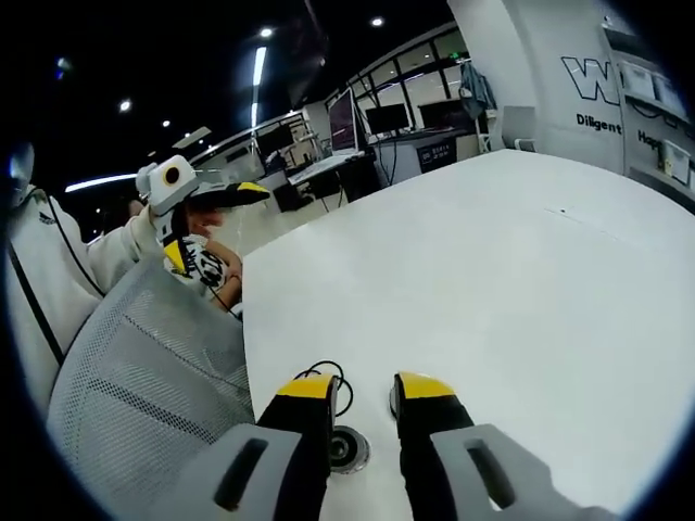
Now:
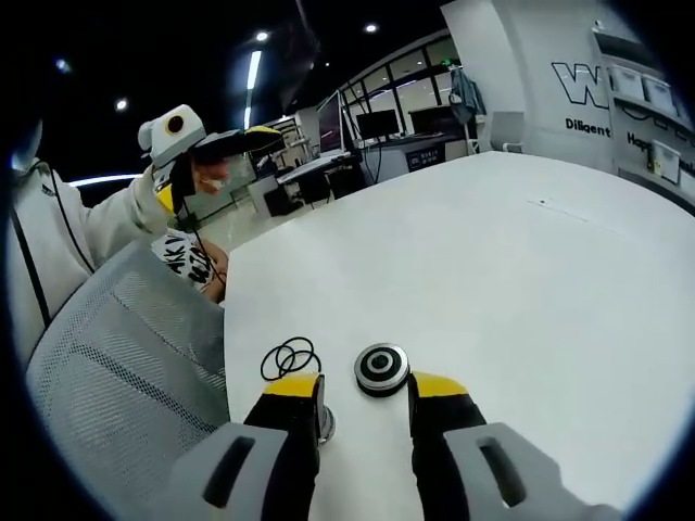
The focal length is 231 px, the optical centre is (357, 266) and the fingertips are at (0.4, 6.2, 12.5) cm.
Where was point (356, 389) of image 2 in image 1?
[388, 411]
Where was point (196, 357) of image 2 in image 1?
[216, 373]
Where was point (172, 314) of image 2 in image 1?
[188, 330]
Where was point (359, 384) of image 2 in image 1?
[391, 408]
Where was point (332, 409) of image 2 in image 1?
[366, 436]
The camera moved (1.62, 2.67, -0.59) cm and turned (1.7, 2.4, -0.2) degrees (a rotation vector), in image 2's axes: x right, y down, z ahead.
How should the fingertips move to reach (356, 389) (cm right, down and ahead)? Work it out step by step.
In image 1: (388, 411)
Lens distortion: too large to triangulate
Depth ≈ 16.6 cm
Right of the camera ≈ -0.1 cm
Down from the camera ≈ 9.8 cm
Offset = (right, down, depth) − fingertips = (-0.1, 9.8, 16.6) − (0.4, 6.2, 12.5) = (-0.5, 3.6, 4.1) cm
If I closed now, would that point be between the fingertips? no
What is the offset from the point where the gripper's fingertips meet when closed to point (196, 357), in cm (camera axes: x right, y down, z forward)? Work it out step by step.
In image 1: (216, 373)
Lens distortion: too large to triangulate
Depth ≈ 21.7 cm
Right of the camera ≈ -20.0 cm
Down from the camera ≈ 11.2 cm
Offset = (right, down, depth) − fingertips = (-20.0, 11.2, 21.7) − (0.4, 6.2, 12.5) = (-20.4, 5.0, 9.2) cm
If I closed now, would that point be between the fingertips? no
